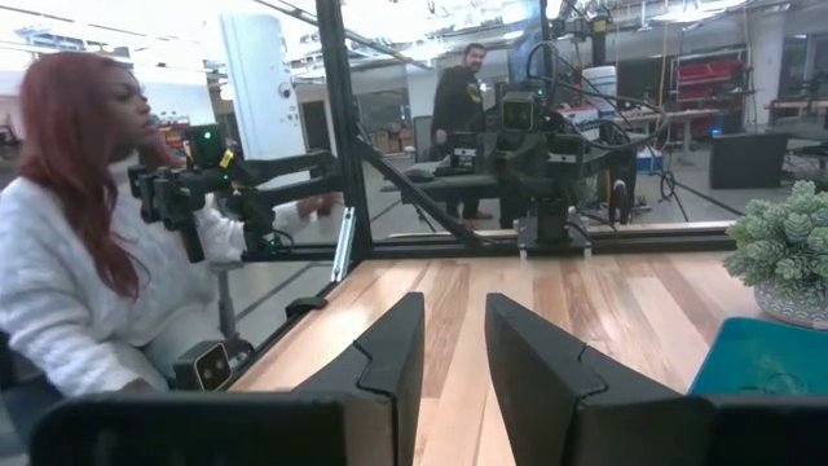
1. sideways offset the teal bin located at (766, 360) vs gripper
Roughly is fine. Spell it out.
Right: two hundred seventy-two millimetres
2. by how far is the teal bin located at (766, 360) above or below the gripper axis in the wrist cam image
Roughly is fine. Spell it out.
Down: one hundred fifty-six millimetres
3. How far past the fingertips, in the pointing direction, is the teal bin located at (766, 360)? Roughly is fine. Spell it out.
One hundred eighty-four millimetres
